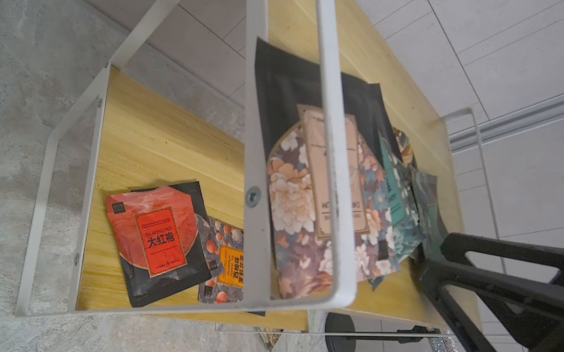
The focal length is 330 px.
How far is the spot at column 436, row 95 from where the picture was taken (centimetres)? Number only.

74.0

What's the depth of the spot at column 155, row 240 in this frame (centimetres)? Number only.

25.0

So is the spot at column 41, row 325 further from the camera than 10 centimeters, would you say? Return a boolean.

true

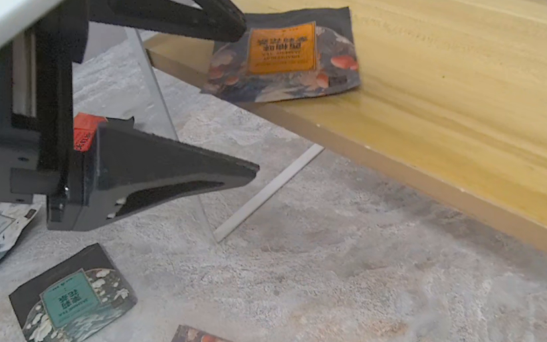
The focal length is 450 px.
How far is the spot at column 384, row 329 from where the picture was taken (centimetres)? Number only.

30.9

What's the depth of the spot at column 281, row 40 in this frame (centimetres)? Number only.

27.4

So is the spot at column 377, row 270 further from the camera than 70 centimeters, would you say? Return a boolean.

false

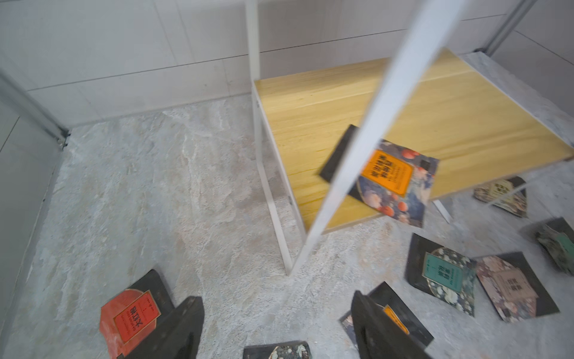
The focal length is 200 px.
How far is the spot at column 58, row 220 from where the picture was taken (centimetres)? Number only.

32.9

What's the depth of the spot at column 449, row 315 in this frame (centimetres)? Number only.

27.2

So is the spot at column 400, row 295 further from the camera than 13 centimeters, would you say? Return a boolean.

true

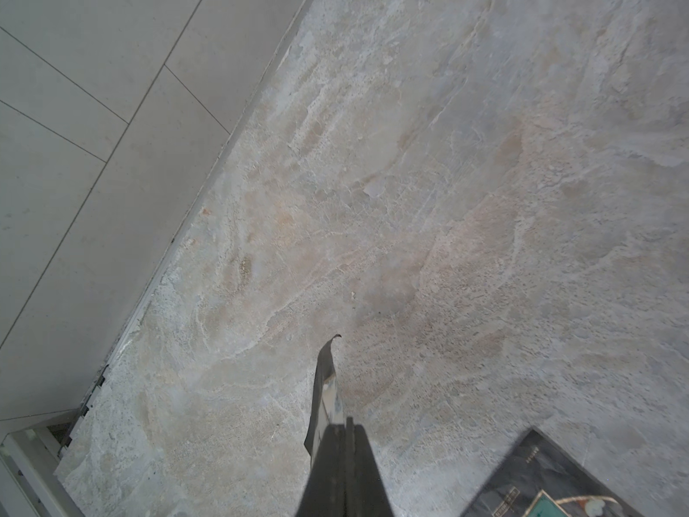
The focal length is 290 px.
How far is the spot at column 70, row 260 from where the picture was taken (centimetres)? Number only.

25.2

What's the depth of the spot at column 634, row 458 in this frame (centimetres)? Number only.

14.2

So is the spot at column 592, row 297 further from the camera than 10 centimeters, would you say? Return a boolean.

true

